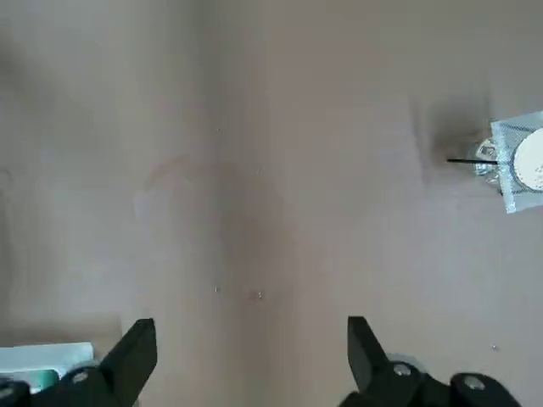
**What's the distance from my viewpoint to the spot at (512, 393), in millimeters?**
Roughly 620 mm.

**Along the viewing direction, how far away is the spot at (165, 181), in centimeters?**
Roughly 60.0 cm.

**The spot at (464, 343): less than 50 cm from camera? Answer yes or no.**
no

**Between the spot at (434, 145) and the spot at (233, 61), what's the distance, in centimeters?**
About 37.5 cm, straight-line.

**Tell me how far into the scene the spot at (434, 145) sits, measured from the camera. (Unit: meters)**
Looks like 0.563 m.

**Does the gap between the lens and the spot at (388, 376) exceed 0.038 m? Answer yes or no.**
yes

